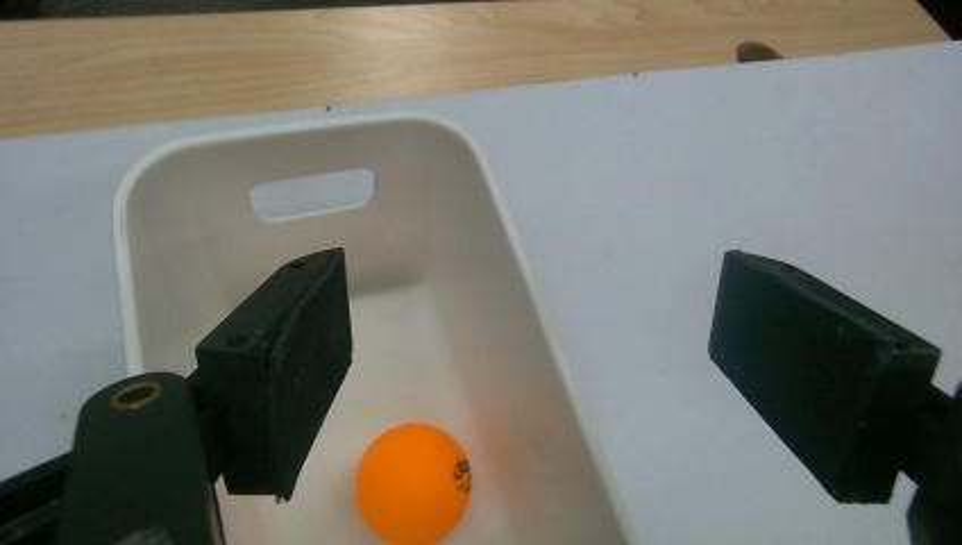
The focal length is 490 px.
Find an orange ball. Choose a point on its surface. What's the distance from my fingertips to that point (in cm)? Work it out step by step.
Where the fingertips would meet: pixel (525, 281), depth ≈ 11.2 cm
Orange ball: pixel (411, 489), depth ≈ 16.7 cm
Forward = object depth − fingertip depth = 16.7 − 11.2 = 5.5 cm
Right of the fingertips ≈ -3.3 cm
Down from the fingertips ≈ 7.2 cm
Distance = √(forward² + right² + down²) = √(5.5² + (-3.3)² + 7.2²) = 9.6 cm
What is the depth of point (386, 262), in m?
0.210
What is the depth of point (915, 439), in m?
0.069
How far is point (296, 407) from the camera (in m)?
0.075
